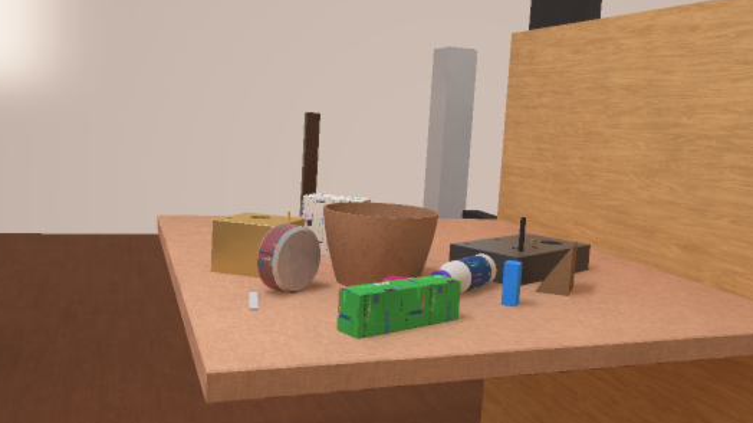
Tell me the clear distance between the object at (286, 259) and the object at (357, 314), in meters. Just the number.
0.147
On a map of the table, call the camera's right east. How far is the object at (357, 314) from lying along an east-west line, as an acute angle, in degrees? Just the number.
39
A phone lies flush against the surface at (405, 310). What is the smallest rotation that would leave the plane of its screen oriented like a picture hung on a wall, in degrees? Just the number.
0
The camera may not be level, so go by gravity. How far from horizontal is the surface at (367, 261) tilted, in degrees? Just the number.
75
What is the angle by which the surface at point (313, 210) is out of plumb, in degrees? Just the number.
0
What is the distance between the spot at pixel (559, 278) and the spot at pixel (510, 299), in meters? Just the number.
0.113
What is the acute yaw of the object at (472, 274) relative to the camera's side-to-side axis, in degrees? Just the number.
54
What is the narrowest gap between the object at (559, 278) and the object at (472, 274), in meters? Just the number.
0.060
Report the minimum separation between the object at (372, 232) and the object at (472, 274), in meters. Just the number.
0.027
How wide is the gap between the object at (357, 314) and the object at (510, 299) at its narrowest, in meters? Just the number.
0.101
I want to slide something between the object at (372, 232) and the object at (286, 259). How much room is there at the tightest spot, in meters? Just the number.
0.023
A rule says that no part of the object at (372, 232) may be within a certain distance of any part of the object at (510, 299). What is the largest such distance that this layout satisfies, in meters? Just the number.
0.113
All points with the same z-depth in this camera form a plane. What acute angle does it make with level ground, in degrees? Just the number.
83
